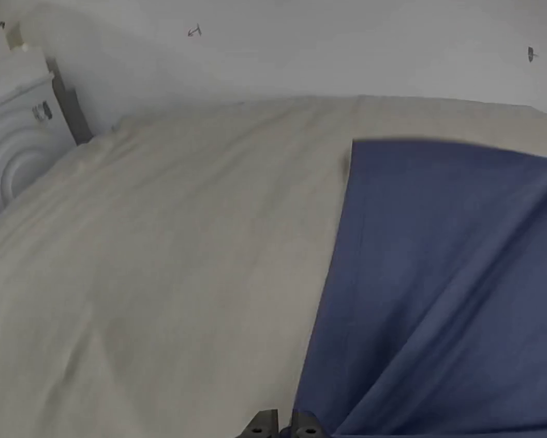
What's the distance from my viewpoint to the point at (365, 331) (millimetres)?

It's roughly 149 mm from the lens.

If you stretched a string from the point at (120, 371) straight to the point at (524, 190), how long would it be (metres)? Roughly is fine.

That's roughly 0.37 m.

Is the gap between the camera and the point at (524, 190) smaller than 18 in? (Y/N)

Y.

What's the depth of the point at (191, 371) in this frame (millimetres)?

It's about 152 mm away.

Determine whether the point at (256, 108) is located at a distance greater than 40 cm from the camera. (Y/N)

Y.

